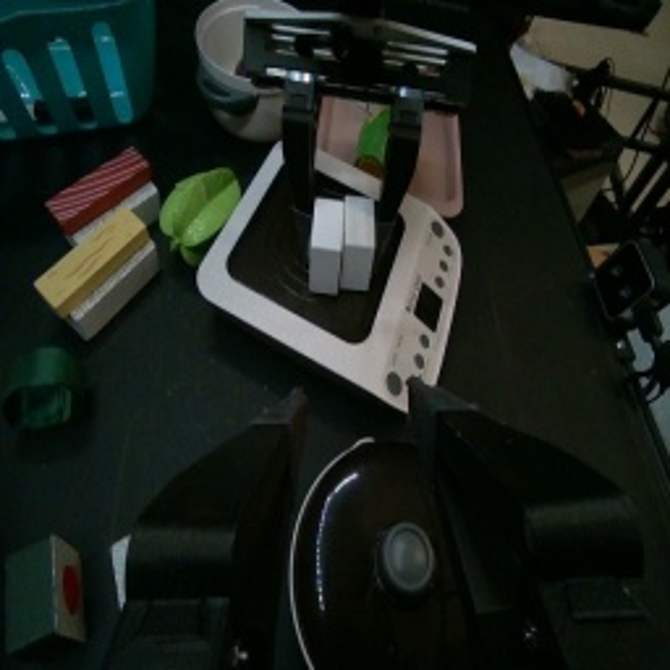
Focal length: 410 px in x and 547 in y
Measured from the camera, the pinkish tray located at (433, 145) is 42.7 centimeters away.
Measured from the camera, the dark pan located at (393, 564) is 20.1 centimeters away.
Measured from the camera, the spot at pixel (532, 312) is 34.8 centimeters away.
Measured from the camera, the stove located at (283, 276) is 29.5 centimeters away.
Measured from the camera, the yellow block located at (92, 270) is 27.6 centimeters away.
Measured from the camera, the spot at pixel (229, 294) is 28.1 centimeters away.
